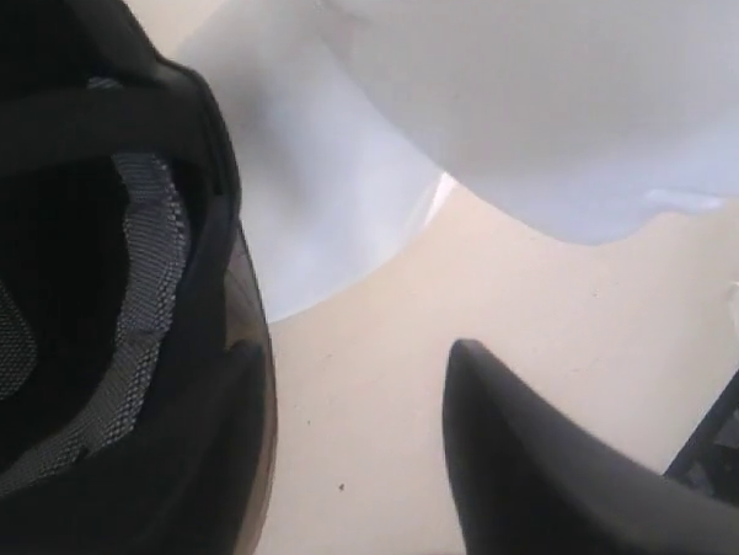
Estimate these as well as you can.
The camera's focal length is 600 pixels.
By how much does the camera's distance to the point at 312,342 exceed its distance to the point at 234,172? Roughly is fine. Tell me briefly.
I'd say 0.16 m.
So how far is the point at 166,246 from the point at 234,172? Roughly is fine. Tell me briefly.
Best guess: 0.03 m.
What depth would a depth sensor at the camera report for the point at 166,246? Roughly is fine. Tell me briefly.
About 0.19 m from the camera.
